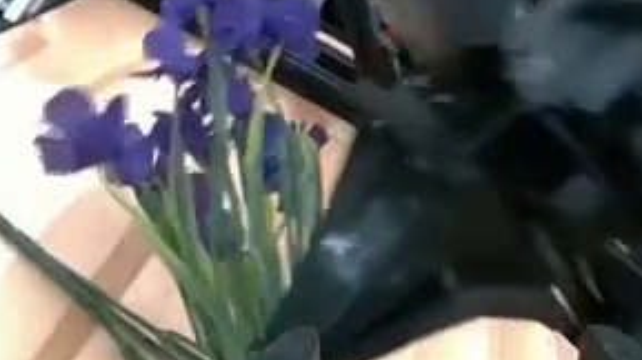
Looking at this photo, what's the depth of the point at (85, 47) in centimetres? 47.2
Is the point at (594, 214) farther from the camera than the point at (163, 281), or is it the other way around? point at (163, 281)
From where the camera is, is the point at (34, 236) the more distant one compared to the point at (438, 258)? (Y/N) Y
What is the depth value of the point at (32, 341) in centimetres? 27.0
